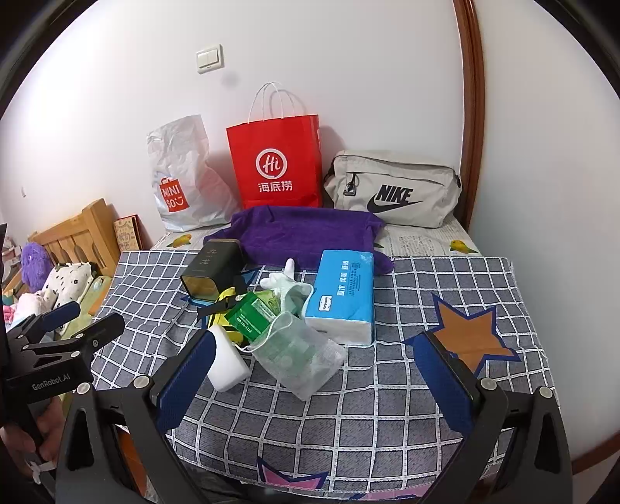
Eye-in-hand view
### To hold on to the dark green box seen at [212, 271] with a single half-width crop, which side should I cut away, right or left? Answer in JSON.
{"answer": "right"}

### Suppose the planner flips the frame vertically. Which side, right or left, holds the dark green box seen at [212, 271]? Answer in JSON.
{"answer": "left"}

